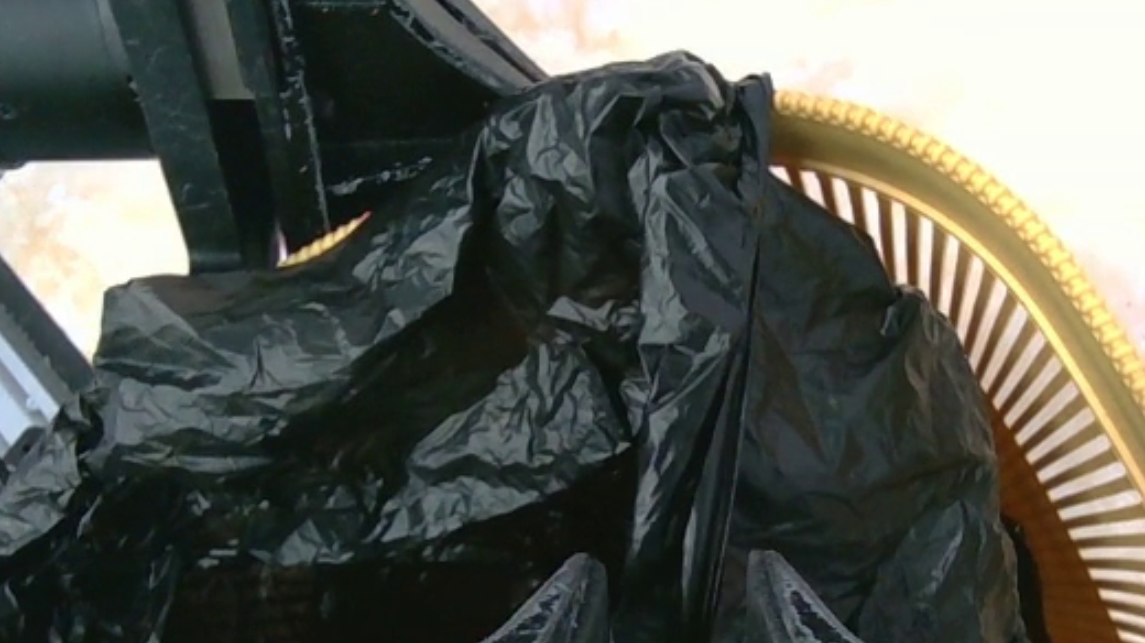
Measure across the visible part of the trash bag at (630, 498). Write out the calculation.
True span ≈ 18.8 cm
Edges: (103, 335), (1018, 618)
Span in pixels = √((1018 − 103)² + (618 − 335)²) = 958 px
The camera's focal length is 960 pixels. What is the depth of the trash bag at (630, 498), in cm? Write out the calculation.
Distance from the camera = focal length × true span / span in pixels = 960 × 18.8 / 958 = 18.8 cm
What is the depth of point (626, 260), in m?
0.175
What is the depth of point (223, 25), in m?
0.164
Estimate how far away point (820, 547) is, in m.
0.178
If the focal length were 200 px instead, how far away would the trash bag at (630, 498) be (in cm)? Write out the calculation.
Distance from the camera = focal length × true span / span in pixels = 200 × 18.8 / 958 = 3.9 cm
